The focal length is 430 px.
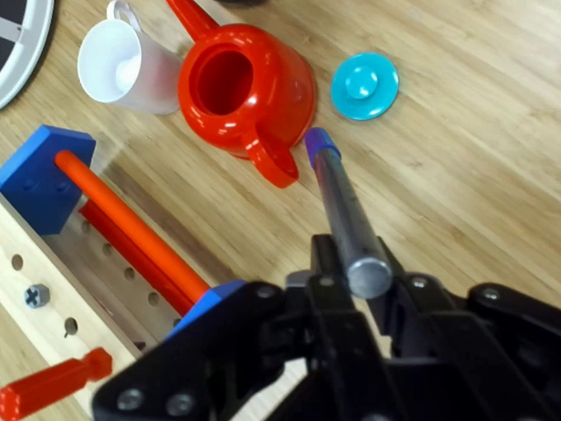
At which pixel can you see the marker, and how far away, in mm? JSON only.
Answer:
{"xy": [346, 205], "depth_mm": 173}

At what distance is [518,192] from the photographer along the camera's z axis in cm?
33.5

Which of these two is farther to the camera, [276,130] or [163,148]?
[163,148]

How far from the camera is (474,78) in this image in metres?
0.346

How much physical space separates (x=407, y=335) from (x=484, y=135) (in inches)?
10.68

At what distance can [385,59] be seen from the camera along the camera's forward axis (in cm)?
36.2

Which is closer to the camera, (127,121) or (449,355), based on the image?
(449,355)

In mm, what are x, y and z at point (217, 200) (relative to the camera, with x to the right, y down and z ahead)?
(-64, -10, 433)

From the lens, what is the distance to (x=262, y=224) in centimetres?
41.5

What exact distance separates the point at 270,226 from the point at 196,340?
1.027ft

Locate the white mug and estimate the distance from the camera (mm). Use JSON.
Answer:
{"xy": [151, 82], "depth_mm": 377}

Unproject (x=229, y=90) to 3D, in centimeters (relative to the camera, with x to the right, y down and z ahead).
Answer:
(-4.3, -10.2, 36.5)

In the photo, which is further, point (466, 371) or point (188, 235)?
point (188, 235)

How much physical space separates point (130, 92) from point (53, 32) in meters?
0.233

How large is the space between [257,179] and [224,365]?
0.326m

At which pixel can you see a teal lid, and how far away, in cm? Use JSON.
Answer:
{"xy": [364, 85], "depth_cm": 35.9}

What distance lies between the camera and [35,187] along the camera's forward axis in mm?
426

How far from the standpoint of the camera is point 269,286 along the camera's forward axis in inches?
4.75

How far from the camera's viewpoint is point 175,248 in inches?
17.86

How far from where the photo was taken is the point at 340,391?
0.251 feet
